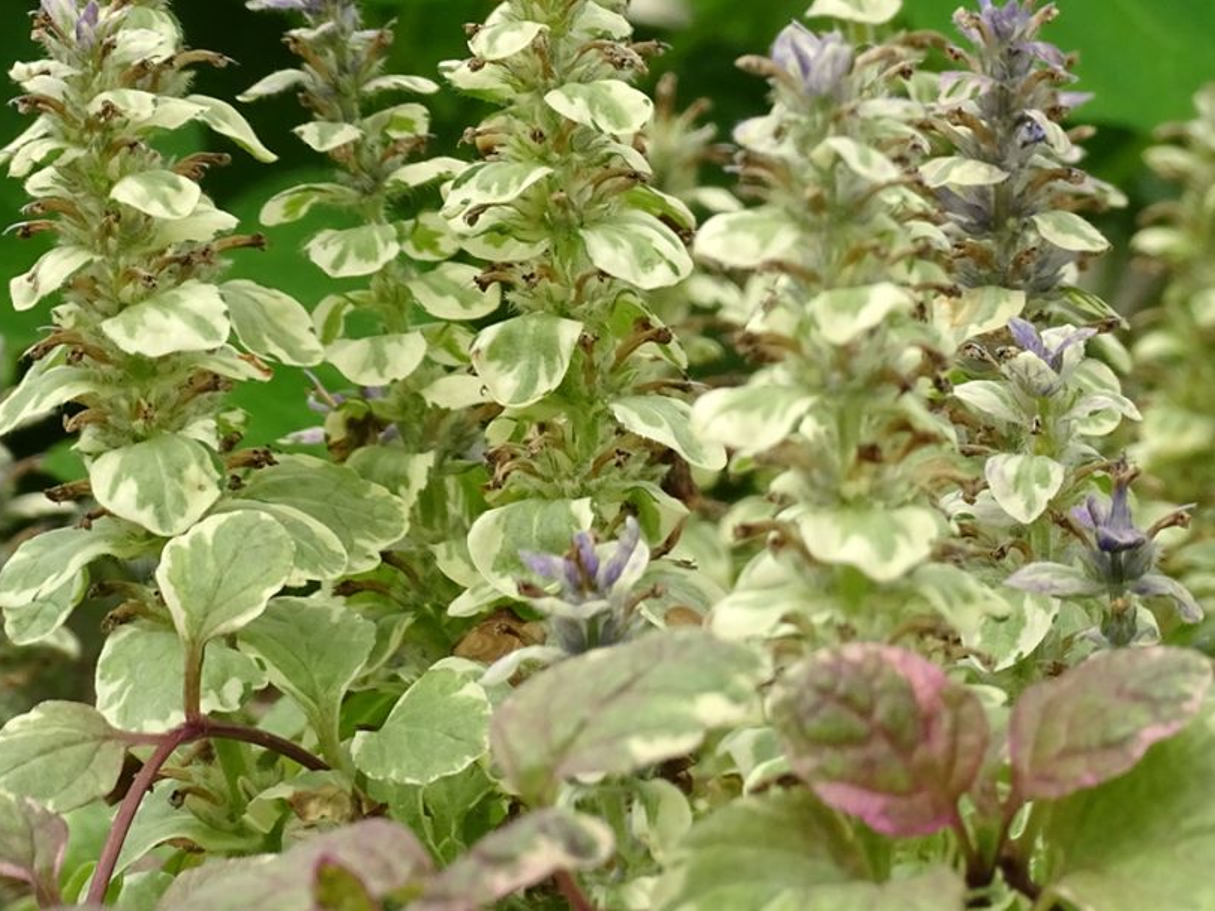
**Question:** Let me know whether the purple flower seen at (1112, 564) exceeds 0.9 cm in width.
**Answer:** yes

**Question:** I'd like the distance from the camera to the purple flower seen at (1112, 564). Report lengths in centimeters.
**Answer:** The depth is 36.9 cm.

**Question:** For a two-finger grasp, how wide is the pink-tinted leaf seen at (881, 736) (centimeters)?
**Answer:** I'd estimate 2.4 cm.

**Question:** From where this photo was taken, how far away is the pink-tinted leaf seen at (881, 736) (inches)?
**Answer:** It's 12.7 in away.

